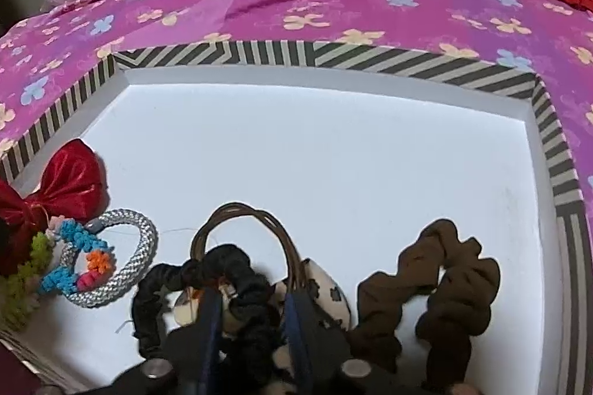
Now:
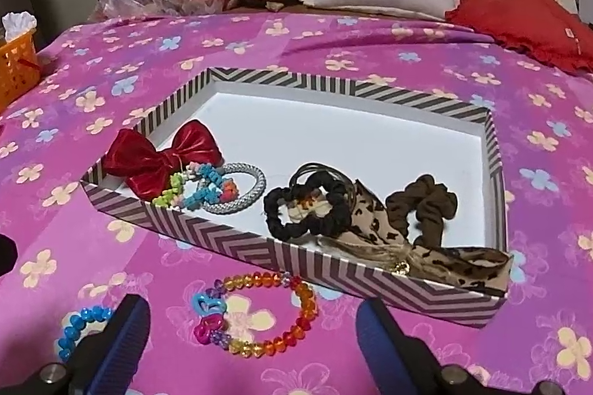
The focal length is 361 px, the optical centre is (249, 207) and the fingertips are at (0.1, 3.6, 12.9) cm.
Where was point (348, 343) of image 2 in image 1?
out of view
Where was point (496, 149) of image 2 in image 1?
[559, 145]
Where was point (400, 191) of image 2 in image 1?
[387, 273]
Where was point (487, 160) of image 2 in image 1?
[547, 170]
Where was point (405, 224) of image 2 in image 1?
[393, 347]
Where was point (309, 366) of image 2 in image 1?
out of view
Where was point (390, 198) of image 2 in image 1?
[367, 288]
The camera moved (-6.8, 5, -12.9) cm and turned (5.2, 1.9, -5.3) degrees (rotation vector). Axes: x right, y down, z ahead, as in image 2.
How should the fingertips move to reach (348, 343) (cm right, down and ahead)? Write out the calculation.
Same point in image 1: out of view, so can't triangulate
Estimated depth ≈ 19.4 cm
Right of the camera ≈ 5.8 cm
Down from the camera ≈ 8.0 cm
From the fingertips = (right, down, depth) - fingertips = (5.8, 8.0, 19.4) - (0.1, 3.6, 12.9) = (5.7, 4.4, 6.5) cm
Is that point where the fingertips would close? no
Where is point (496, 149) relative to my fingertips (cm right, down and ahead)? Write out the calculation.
Same point in image 1: (559, 145)
Lens distortion: too large to triangulate
Estimated depth ≈ 24.4 cm
Right of the camera ≈ 20.4 cm
Down from the camera ≈ -4.8 cm
From the fingertips = (right, down, depth) - fingertips = (20.4, -4.8, 24.4) - (0.1, 3.6, 12.9) = (20.3, -8.4, 11.5) cm
Is that point where the fingertips would close? no
